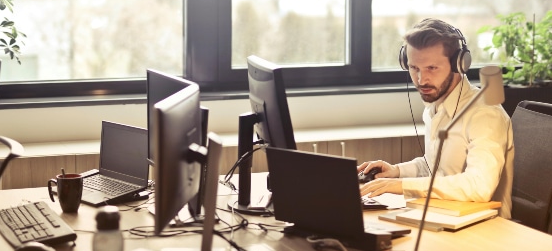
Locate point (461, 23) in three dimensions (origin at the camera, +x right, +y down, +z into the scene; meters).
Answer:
(0.95, -0.52, 4.68)

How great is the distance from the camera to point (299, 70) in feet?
14.4

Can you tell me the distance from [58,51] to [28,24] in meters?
0.18

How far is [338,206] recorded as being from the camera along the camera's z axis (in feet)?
7.48

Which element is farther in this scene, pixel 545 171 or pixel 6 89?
pixel 6 89

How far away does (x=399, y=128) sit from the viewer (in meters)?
4.29

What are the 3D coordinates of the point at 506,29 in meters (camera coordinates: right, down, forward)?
(1.10, -0.46, 4.37)

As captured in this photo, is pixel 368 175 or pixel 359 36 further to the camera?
pixel 359 36

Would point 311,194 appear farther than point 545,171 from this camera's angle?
No

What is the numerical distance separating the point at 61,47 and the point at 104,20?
0.22 m

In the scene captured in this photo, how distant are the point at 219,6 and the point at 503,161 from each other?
1.81 metres

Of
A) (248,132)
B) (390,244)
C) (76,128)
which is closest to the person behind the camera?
(390,244)

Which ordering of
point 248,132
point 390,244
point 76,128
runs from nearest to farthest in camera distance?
point 390,244, point 248,132, point 76,128

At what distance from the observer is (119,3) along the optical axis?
3.98 metres

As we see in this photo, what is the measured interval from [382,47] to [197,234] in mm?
2349

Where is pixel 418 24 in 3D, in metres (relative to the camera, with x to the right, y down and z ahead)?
(0.46, -0.33, 2.96)

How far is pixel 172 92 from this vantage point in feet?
8.67

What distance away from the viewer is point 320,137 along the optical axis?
13.0ft

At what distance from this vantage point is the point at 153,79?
2.82m

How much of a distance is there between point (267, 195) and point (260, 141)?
201mm

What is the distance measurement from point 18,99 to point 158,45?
674 millimetres

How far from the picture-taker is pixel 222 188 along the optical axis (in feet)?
10.2

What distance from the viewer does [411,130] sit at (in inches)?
166
